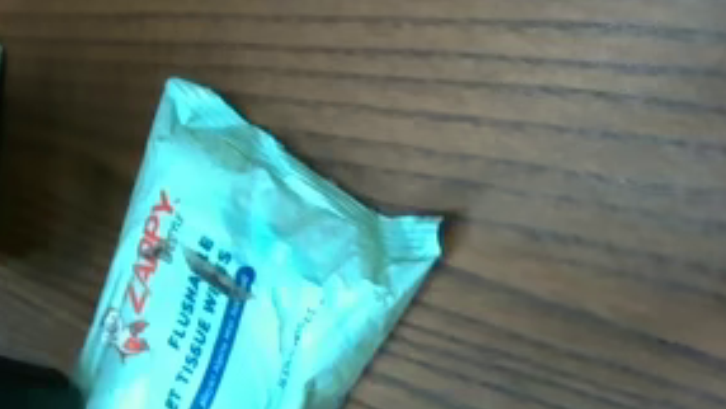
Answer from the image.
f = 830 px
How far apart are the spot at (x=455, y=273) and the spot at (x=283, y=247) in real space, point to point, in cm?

4.0

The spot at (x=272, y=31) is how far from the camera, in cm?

20.6

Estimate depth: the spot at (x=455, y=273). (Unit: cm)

19.1

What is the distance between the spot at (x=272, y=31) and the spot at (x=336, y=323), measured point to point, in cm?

7.7

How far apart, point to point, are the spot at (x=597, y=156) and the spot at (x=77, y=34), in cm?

14.8

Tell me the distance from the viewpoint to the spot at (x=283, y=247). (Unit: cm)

18.2

